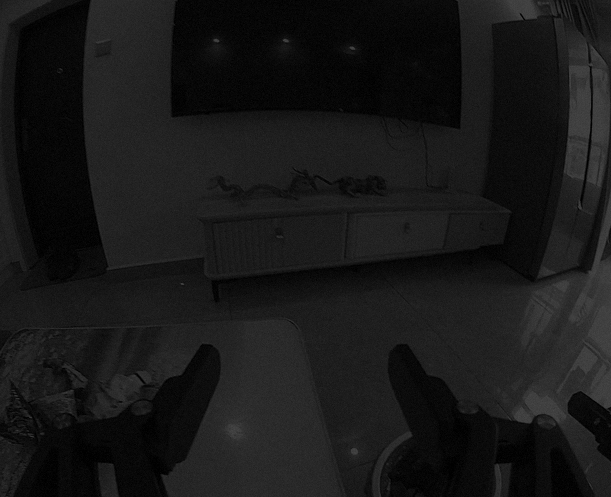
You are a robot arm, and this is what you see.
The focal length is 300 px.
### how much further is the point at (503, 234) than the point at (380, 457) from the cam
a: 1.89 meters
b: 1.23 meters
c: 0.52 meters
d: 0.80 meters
b: 1.23 meters

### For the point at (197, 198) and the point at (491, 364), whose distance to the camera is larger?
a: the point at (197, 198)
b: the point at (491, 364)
a: the point at (197, 198)

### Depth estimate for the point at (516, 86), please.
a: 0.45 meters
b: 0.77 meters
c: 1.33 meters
c: 1.33 meters

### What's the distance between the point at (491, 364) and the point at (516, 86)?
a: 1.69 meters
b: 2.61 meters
a: 1.69 meters

